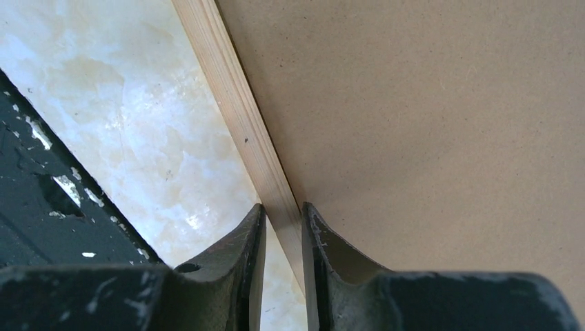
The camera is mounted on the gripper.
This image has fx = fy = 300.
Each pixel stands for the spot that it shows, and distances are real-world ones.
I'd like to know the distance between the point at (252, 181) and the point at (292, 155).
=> The point at (292, 155) lies at a distance from the point at (252, 181) of about 0.024 m.
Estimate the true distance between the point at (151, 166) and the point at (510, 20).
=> Measured point to point, the point at (151, 166) and the point at (510, 20) are 0.194 m apart.
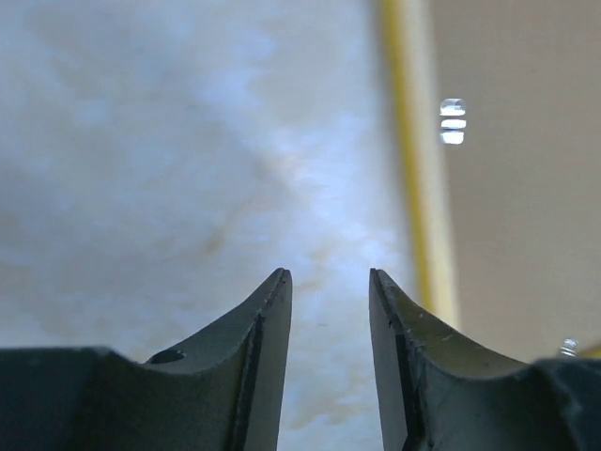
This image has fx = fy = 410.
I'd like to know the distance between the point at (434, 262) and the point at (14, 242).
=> The point at (14, 242) lies at a distance from the point at (434, 262) of about 0.227 m.
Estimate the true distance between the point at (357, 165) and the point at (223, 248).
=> Measured point to point, the point at (357, 165) and the point at (223, 248) are 0.086 m apart.
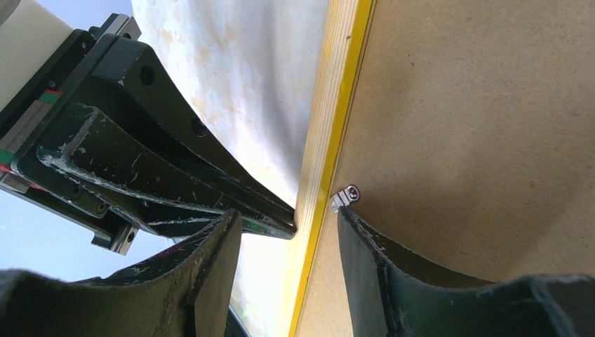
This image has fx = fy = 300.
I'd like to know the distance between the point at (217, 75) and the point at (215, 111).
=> The point at (215, 111) lies at a distance from the point at (217, 75) of about 0.036 m.
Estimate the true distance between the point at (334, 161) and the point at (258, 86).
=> Measured point to point, the point at (334, 161) and the point at (258, 86) are 0.090 m apart.
